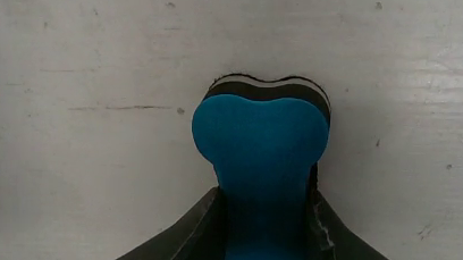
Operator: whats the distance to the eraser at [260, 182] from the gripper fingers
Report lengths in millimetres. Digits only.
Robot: 21
